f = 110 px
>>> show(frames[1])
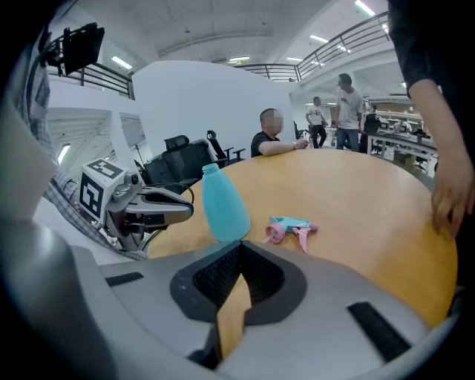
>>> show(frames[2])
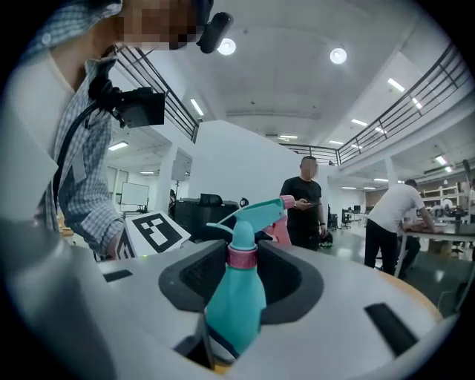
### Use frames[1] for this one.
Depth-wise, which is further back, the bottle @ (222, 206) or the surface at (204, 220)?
The surface at (204, 220).

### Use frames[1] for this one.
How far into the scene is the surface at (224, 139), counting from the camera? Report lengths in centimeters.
Roughly 261.1 centimetres.

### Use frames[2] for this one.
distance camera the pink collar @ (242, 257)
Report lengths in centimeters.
Roughly 9.6 centimetres.

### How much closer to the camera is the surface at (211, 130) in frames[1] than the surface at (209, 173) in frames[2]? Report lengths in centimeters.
113.6 centimetres.

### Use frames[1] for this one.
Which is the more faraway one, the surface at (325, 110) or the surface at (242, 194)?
The surface at (325, 110).

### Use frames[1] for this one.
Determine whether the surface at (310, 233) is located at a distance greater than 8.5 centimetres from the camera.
Yes.

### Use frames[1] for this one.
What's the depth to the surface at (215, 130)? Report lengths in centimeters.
Roughly 247.9 centimetres.

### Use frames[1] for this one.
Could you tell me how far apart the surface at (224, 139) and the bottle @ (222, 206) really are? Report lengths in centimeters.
Roughly 272.6 centimetres.

